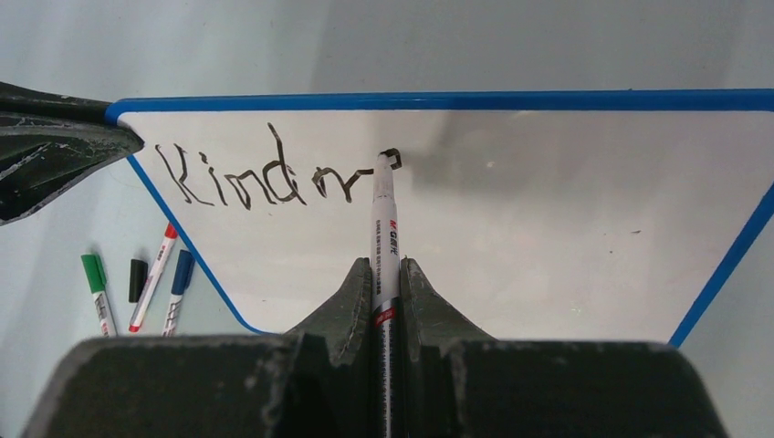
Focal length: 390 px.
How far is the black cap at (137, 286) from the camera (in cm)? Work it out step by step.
Real size ≈ 4.2 cm
Opposite edges: (136, 302), (139, 260)
Size in the image = √((139 - 136)² + (302 - 260)²) = 42 px
Distance = focal length × real size / size in the image = 390 × 4.2 / 42 = 39.0 cm
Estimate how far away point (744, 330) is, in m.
0.27
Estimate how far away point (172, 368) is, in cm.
3.3
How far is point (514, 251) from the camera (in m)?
0.20
